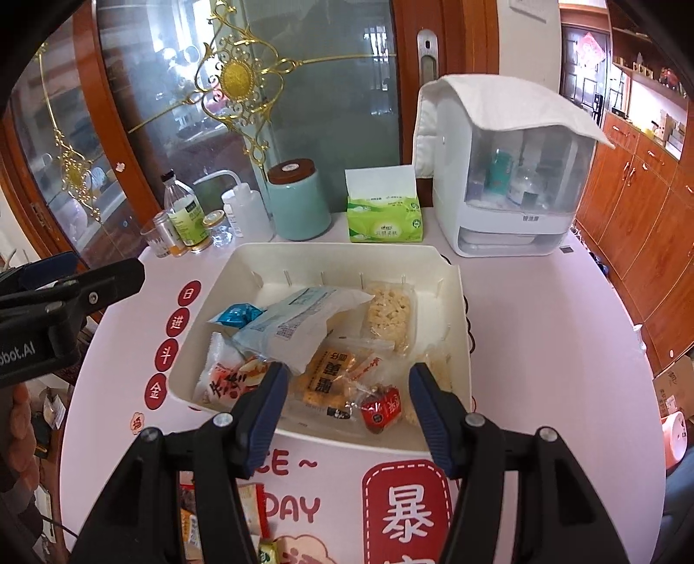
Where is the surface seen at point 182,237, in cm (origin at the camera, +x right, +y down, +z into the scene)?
(-37.0, -13.8, 49.9)

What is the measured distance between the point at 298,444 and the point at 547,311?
1.356 ft

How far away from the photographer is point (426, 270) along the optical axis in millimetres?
353

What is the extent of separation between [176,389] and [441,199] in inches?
19.32

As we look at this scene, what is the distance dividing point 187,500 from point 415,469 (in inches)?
11.11

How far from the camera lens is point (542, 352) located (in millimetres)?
300

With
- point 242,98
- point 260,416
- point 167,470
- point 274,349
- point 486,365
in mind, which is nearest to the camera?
point 167,470

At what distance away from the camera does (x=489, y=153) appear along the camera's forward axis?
0.281 metres

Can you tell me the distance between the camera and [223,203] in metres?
0.528

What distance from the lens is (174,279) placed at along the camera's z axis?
1.600 ft

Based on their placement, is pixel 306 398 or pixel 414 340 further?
pixel 414 340

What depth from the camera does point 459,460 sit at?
6.2cm

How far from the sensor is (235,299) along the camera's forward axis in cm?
36.9

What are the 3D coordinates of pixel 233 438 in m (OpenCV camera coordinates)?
(-0.037, 0.045, 0.071)

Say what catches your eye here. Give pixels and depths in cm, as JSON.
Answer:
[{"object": "pink printed counter", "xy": [542, 347], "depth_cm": 30.5}]

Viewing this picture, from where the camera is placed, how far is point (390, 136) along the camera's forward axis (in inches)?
17.96

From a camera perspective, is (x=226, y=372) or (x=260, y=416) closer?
(x=260, y=416)

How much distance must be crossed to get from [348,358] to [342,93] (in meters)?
0.455
